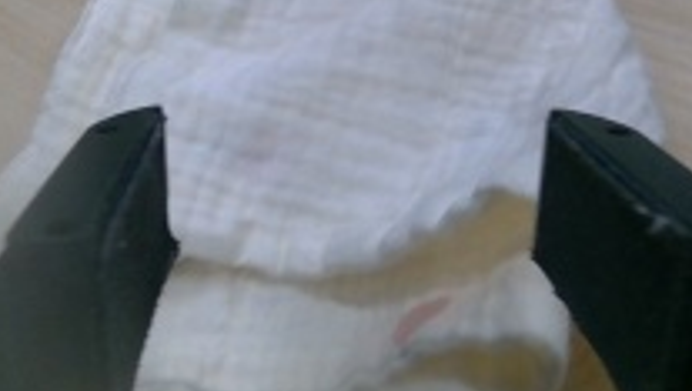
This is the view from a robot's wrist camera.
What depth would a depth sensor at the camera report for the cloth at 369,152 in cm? Approximately 20.6 cm.
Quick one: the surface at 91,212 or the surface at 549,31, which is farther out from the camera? The surface at 549,31.
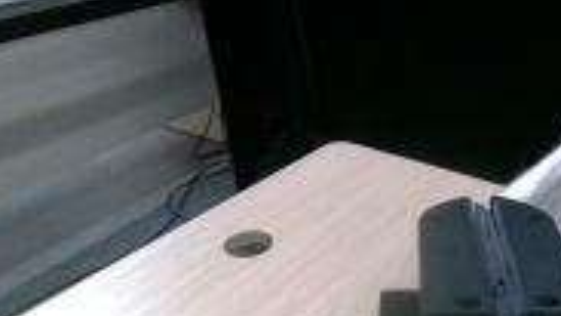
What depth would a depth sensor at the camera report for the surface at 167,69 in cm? Approximately 202.7 cm.
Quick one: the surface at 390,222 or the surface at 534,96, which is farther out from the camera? The surface at 534,96.
